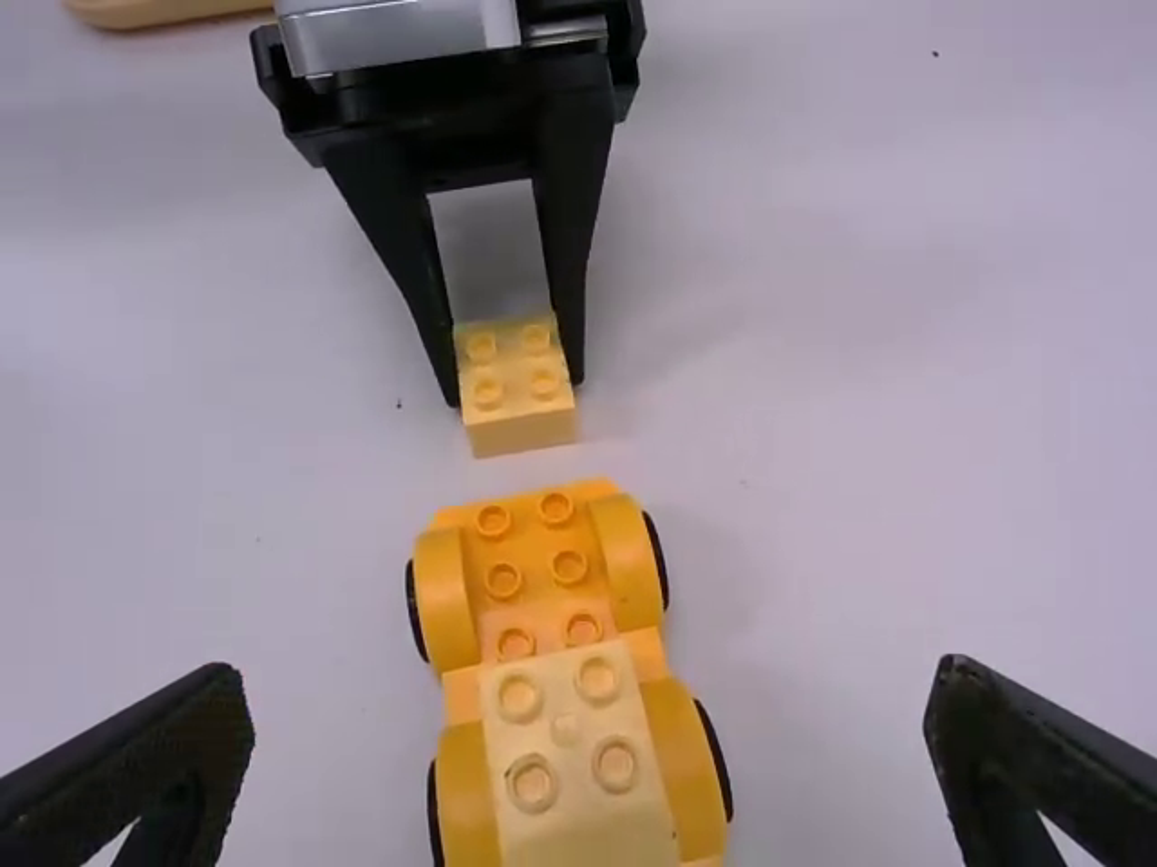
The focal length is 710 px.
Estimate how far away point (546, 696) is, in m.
0.138
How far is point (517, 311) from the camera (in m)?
0.243
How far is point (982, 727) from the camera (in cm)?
8.2
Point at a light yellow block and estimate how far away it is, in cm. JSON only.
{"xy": [516, 389], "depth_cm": 20.2}
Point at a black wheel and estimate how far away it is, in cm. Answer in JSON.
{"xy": [713, 741], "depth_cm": 14.7}
